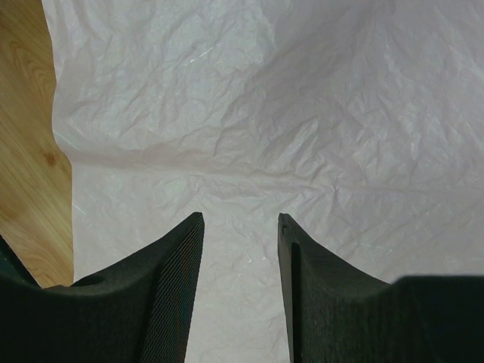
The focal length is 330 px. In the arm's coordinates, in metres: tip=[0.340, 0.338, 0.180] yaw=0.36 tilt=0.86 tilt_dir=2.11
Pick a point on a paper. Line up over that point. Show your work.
Paper: at (371, 116)
Spot straight below the gripper: (281, 196)
Offset right in the image ~ 0.076 m
Offset up in the image ~ 0.070 m
Image right, in the arm's axes = (cos(yaw), sin(yaw)) = (cos(0.36), sin(0.36)) = (0.936, 0.352)
Image up, in the arm's axes = (-sin(yaw), cos(yaw)) = (-0.352, 0.936)
Move = offset right * image right + offset up * image up = 0.076 * (0.936, 0.352) + 0.070 * (-0.352, 0.936) = (0.046, 0.092) m
Target = tip + move = (0.340, 0.338) + (0.046, 0.092) = (0.386, 0.430) m
Distance to move = sqrt(0.046**2 + 0.092**2) = 0.103 m
Lined up before the move (within 0.02 m)? 0.103 >= 0.02, so no
